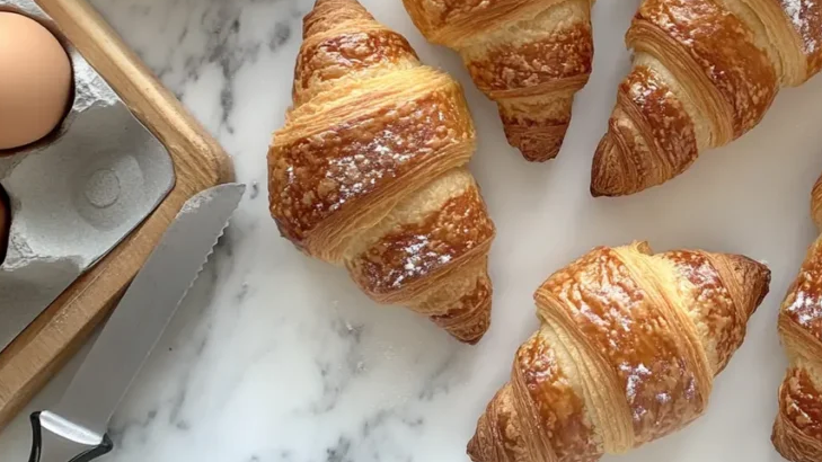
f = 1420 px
What's the distance from my viewpoint to pixel (613, 23)? Answer in a sentence. I'd estimate 21.5 inches.
What's the distance from my viewpoint to the stainless steel blade at (148, 309)? Answer in a sentence. I'd estimate 20.4 inches.
What's the distance from my viewpoint to pixel (688, 56)? Answer in a sentence. I'd estimate 19.6 inches.
What's the distance from my viewpoint to pixel (527, 384)? Answer in a sentence. I'd estimate 19.9 inches.
What's the distance from my viewpoint to pixel (139, 205)? Answer in a sentence. I'd estimate 20.7 inches.
Give the 3D distance separating pixel (688, 56) and the stainless steel blade at (148, 309). Tell me briefly. Roughly 8.5 inches in a straight line.
I'd like to know the distance between pixel (613, 23) and pixel (139, 205). Tell me briefly. Roughly 7.5 inches in a straight line.
